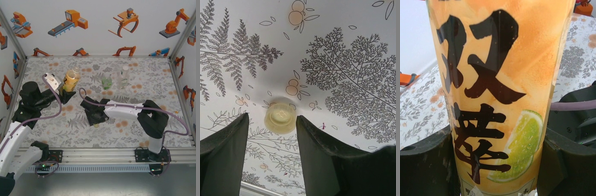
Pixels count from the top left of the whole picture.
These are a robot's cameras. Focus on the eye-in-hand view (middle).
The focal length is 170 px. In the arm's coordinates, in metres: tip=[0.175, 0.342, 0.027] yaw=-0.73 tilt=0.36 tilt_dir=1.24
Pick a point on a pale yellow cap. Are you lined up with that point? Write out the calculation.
Pale yellow cap: at (281, 118)
Where the gripper would land: (274, 109)
Gap right in the picture ≈ 0.007 m
Gap up in the picture ≈ -0.008 m
Picture right, in the arm's axes = (cos(yaw), sin(yaw)) = (cos(-0.73), sin(-0.73)) = (0.745, -0.667)
Picture up, in the arm's axes = (-sin(yaw), cos(yaw)) = (0.667, 0.745)
Move = gap right * picture right + gap up * picture up = 0.007 * (0.745, -0.667) + (-0.008) * (0.667, 0.745) = (0.000, -0.011) m
Target = tip + move = (0.175, 0.342) + (0.000, -0.011) = (0.175, 0.331) m
Distance to move = sqrt(0.000^2 + (-0.011)^2) = 0.011 m
Lined up (within 0.02 m)? 0.011 < 0.02, so yes
